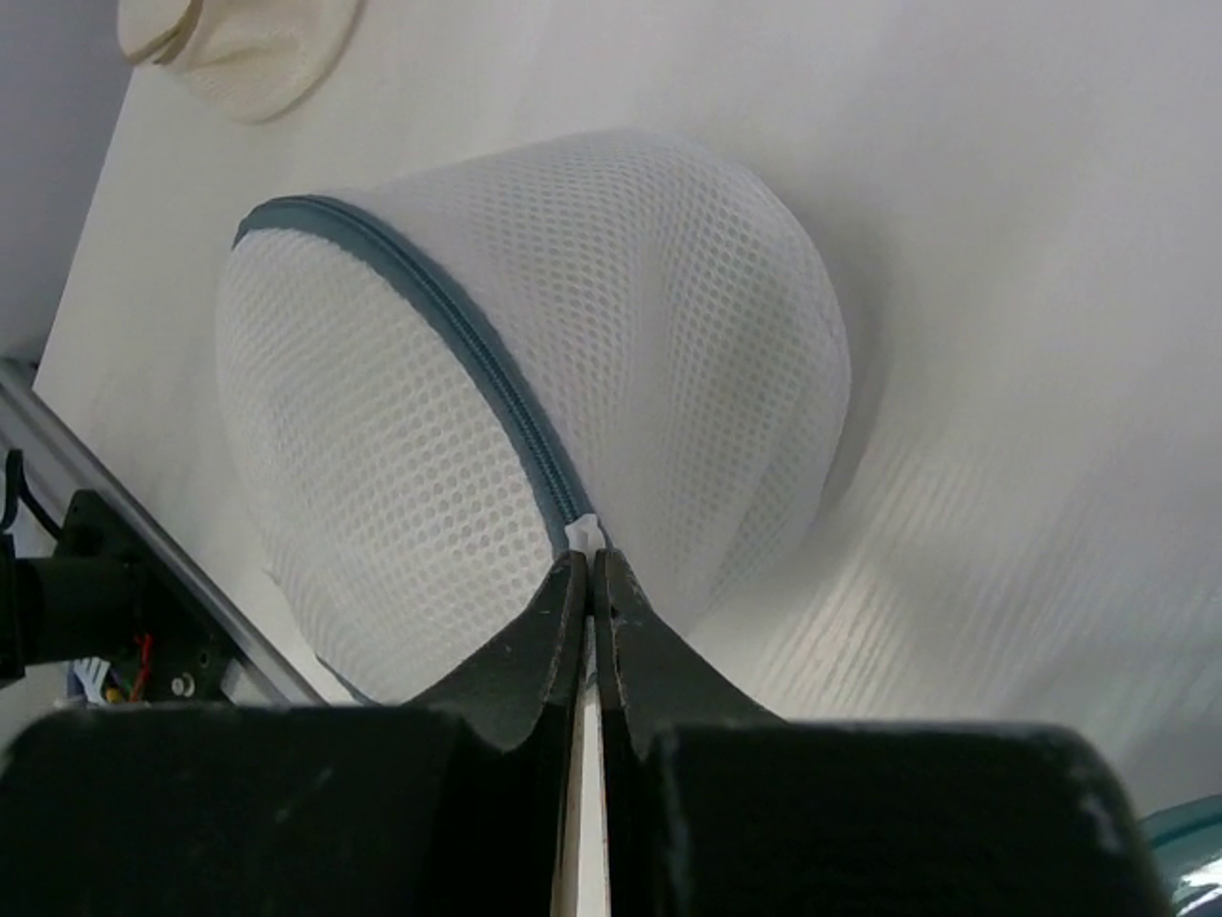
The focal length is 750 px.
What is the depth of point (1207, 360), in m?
0.21
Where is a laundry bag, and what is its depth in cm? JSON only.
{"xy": [499, 362], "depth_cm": 15.3}
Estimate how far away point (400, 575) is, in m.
0.18
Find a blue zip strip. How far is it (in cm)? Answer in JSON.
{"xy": [375, 243], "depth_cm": 16.4}
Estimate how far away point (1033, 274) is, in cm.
23.5
